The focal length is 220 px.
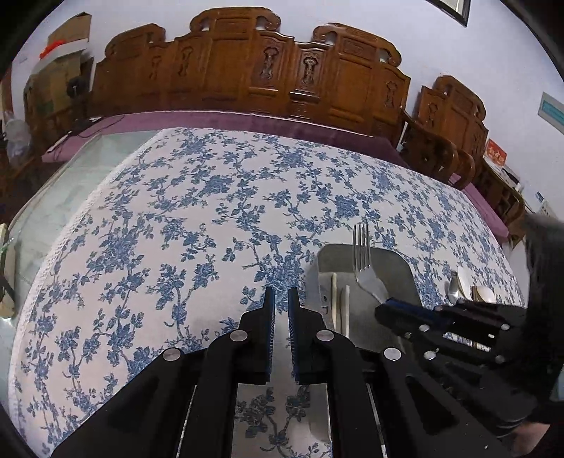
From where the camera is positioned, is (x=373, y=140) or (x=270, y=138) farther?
(x=373, y=140)

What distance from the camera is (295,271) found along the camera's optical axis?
0.870 ft

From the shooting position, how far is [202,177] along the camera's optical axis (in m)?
0.366

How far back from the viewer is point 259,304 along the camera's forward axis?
0.226 meters

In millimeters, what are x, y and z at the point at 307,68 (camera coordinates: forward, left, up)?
(883, -138, 913)

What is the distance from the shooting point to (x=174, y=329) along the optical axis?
0.190 m

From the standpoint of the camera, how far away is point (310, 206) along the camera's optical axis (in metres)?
0.355

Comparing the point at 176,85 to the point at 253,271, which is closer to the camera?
the point at 253,271

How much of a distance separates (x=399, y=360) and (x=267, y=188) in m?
0.343

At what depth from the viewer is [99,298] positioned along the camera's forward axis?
0.610ft

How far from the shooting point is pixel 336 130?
3.258 feet

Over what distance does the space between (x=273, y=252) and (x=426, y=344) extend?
21.0cm

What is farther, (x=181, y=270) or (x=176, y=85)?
(x=176, y=85)

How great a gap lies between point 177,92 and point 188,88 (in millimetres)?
70

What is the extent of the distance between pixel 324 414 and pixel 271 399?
0.179 feet

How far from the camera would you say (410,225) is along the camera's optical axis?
1.232ft

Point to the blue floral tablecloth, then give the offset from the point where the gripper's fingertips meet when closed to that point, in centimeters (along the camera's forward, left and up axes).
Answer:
[176,229], offset (14.6, 14.6, 4.9)

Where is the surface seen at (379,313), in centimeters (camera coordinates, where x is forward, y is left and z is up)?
(15.6, -8.0, -6.0)
